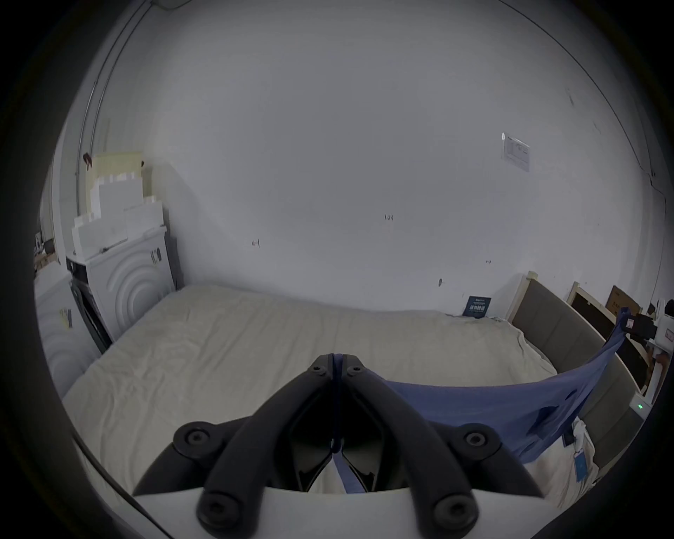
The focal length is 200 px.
### Could you estimate how far the spot at pixel (512, 289) is from the camera?
roughly 93.4cm

### Range to the spot at pixel (311, 308)?
roughly 96.4cm

### Tell me if the spot at pixel (360, 123) is beyond 170cm from the camera.
no

### In this picture, how far from the camera is the spot at pixel (471, 252)?
roughly 88.8cm

